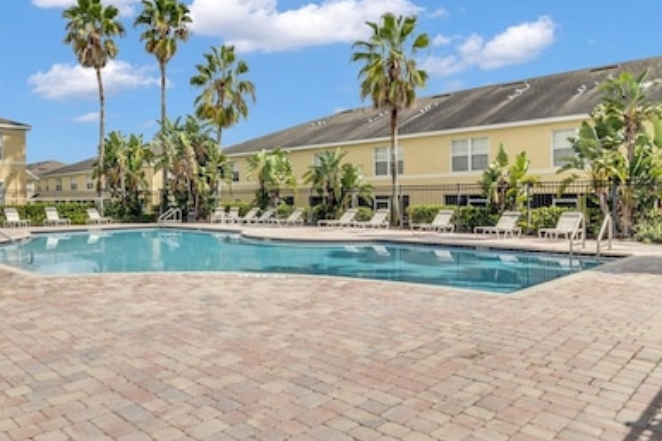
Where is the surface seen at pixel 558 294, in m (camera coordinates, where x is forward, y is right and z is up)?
(9.50, 3.62, -1.19)

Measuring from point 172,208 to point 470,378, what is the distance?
3092 cm

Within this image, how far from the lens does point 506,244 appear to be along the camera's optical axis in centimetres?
1932

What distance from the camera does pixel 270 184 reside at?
110ft

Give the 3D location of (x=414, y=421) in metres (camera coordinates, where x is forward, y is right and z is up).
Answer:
(4.13, 0.59, -1.47)

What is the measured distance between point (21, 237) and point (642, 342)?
23115 millimetres

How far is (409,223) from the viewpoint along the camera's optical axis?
2864 centimetres

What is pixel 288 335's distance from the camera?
21.2 ft

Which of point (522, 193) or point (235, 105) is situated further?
point (235, 105)

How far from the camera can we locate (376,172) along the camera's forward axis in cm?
3384

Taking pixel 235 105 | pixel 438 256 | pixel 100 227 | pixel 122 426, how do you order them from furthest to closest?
1. pixel 235 105
2. pixel 100 227
3. pixel 438 256
4. pixel 122 426

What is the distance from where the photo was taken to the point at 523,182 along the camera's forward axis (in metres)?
24.2

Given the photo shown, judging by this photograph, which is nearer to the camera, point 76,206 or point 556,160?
point 556,160

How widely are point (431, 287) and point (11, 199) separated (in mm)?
35917

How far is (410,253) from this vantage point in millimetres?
19400

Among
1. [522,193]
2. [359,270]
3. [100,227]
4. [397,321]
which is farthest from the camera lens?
[100,227]

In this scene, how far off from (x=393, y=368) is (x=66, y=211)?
3269cm

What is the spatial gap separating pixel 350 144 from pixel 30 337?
2965cm

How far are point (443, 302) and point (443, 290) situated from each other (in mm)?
1036

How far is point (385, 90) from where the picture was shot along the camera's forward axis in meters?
25.1

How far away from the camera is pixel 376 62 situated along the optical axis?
82.6 feet

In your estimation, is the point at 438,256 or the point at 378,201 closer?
the point at 438,256

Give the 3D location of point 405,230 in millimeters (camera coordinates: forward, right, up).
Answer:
(26860, 3431, -480)
